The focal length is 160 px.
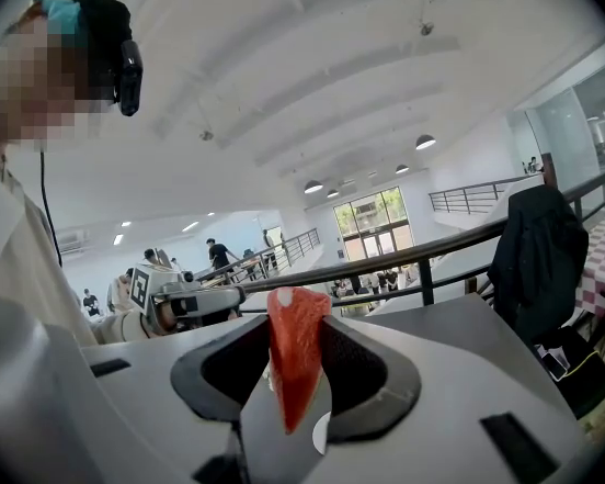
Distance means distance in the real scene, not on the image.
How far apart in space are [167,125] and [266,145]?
7.767 ft

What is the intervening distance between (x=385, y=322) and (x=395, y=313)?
0.266 feet

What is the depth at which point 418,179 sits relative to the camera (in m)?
5.775

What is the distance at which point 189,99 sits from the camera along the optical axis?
1.662 meters

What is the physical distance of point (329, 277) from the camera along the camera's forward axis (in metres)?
0.921

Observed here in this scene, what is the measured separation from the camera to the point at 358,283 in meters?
5.658

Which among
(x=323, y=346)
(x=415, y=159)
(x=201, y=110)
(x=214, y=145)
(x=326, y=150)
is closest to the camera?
(x=323, y=346)

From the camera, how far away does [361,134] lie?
13.892 ft

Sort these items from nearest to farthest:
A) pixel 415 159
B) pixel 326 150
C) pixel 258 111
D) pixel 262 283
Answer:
pixel 262 283, pixel 258 111, pixel 326 150, pixel 415 159

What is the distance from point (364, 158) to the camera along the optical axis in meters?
5.704

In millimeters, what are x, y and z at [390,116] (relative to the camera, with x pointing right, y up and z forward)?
(2413, 3346, 3513)

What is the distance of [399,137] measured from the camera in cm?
454.0

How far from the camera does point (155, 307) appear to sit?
0.585 feet

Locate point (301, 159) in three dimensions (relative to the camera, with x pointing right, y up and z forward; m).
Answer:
(-0.005, 2.594, 4.871)

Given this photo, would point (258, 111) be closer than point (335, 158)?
Yes

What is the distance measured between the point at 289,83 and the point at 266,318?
11.690 ft

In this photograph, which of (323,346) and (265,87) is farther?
(265,87)

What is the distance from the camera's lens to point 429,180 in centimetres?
554.6

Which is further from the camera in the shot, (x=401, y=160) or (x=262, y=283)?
(x=401, y=160)

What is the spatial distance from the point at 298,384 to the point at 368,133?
18.622ft

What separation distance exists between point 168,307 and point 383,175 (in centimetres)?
749.0

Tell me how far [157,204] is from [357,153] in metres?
5.907

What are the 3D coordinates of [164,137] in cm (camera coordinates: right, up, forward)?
(-242.6, 184.0, 208.1)
